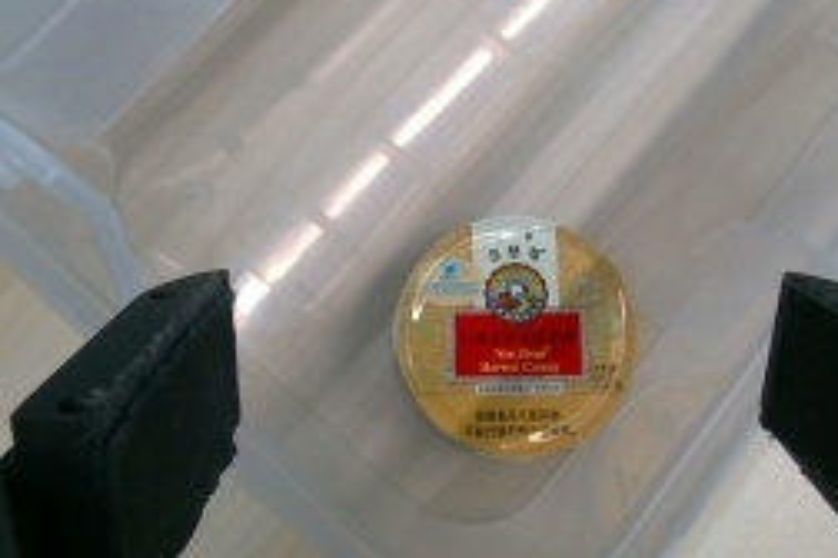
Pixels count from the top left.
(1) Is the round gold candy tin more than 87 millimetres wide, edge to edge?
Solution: No.
